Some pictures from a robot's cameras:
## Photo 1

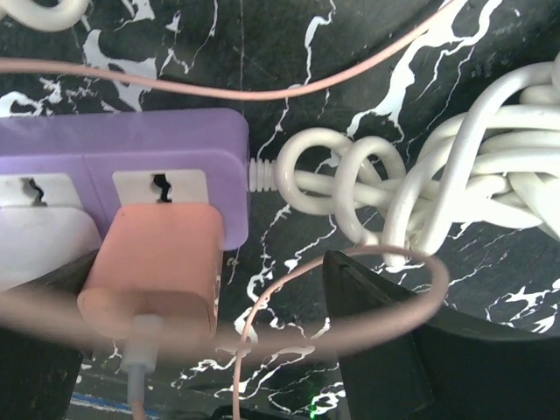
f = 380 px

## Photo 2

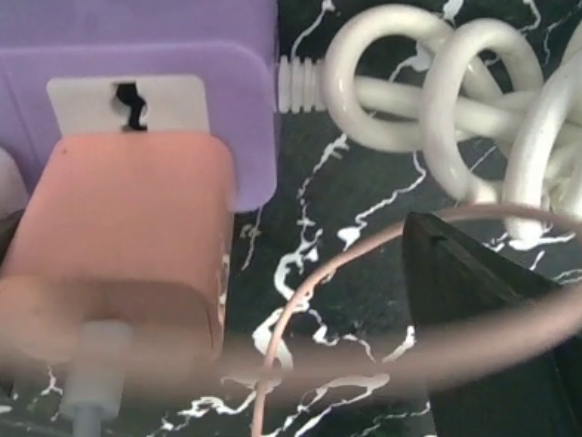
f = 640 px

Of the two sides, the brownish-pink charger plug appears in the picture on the left.
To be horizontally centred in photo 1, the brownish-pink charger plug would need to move right.
